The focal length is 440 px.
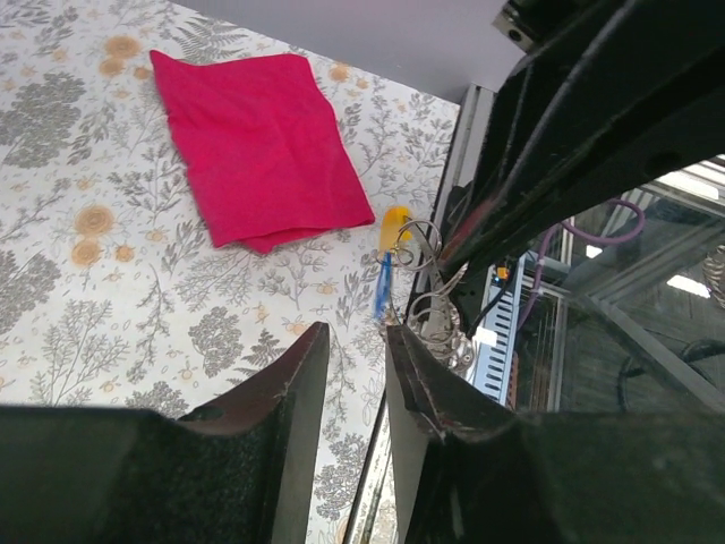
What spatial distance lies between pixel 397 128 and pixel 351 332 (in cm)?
31.6

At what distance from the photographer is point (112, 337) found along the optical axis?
0.443 m

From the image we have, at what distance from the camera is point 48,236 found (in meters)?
0.474

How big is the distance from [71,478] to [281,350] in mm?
450

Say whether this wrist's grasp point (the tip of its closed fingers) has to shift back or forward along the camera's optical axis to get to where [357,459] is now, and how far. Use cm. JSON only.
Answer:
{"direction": "forward", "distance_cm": 28.9}

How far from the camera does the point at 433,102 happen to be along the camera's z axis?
26.41 inches

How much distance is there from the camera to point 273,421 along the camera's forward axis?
0.228 ft

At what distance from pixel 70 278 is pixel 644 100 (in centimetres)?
52.0

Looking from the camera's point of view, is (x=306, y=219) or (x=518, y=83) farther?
(x=306, y=219)

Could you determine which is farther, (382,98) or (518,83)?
(382,98)

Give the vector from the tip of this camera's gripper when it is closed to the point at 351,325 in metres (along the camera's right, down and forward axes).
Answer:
(-0.012, 0.035, 0.347)

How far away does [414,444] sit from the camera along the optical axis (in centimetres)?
7.7

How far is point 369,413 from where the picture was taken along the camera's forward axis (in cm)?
46.0

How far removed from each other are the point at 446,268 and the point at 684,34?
0.095 m

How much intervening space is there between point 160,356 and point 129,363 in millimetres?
29

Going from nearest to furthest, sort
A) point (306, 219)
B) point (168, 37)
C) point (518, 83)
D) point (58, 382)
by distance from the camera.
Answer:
point (518, 83), point (58, 382), point (306, 219), point (168, 37)

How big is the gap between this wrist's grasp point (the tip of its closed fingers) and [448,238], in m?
0.057

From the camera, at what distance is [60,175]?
0.507m

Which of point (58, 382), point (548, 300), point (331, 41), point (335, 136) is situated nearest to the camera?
point (58, 382)

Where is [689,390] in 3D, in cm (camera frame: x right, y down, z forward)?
(54.6, 19.0, 73.4)

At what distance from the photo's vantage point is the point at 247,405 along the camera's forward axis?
78mm

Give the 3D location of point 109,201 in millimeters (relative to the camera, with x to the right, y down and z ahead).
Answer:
(-296, -89, 505)

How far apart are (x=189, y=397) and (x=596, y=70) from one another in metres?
0.434

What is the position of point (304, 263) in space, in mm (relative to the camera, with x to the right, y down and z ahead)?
(-72, -17, 517)

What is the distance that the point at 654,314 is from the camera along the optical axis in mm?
793

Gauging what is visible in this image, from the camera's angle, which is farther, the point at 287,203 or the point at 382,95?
the point at 382,95

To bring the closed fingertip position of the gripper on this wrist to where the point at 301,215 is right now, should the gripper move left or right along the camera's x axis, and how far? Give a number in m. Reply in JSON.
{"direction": "left", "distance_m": 0.070}
